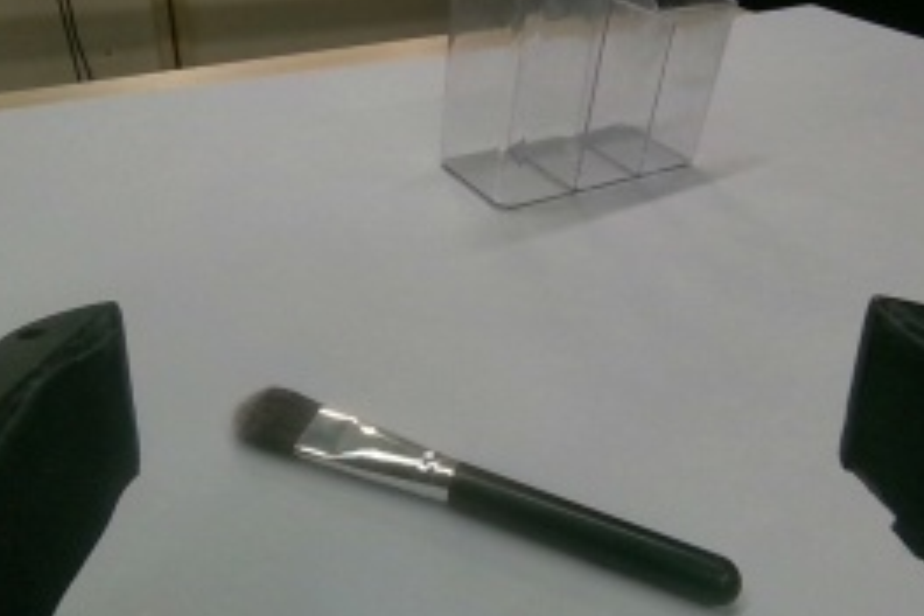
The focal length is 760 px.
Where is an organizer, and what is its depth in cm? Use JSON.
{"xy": [586, 36], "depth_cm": 31.6}
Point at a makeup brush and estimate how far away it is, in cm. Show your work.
Position in the image: (285, 425)
Endpoints: (239, 407), (738, 581)
Span in pixels = sqrt((738 - 239)^2 + (581 - 407)^2) = 528 px
Real span ≈ 14.7 cm
Depth = focal length * real span / span in pixels = 760 * 14.7 / 528 = 21.2 cm
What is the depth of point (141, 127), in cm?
40.6
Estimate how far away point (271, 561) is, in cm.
19.3
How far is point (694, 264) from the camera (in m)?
0.321
